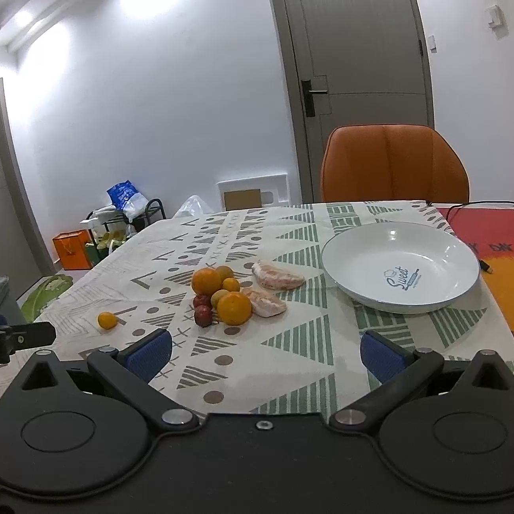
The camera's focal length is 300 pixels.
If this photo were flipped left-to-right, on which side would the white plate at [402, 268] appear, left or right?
left
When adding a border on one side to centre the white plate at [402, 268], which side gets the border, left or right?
right
